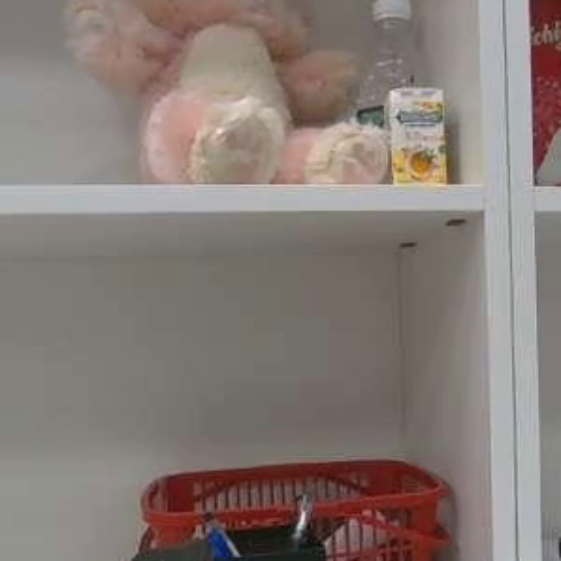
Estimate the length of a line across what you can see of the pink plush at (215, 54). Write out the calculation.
Actual size ≈ 21.4 cm
Opposite edges: (74, 54), (347, 54)
Size in the image = 347 - 74 = 273 px
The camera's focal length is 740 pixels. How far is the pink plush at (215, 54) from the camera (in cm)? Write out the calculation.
Depth = focal length × actual size / size in the image = 740 × 21.4 / 273 = 58.0 cm
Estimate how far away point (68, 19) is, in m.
0.530
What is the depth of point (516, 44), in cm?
49.9
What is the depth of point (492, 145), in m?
0.501
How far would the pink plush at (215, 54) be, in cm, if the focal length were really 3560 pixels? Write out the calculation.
Depth = focal length × actual size / size in the image = 3560 × 21.4 / 273 = 279.1 cm
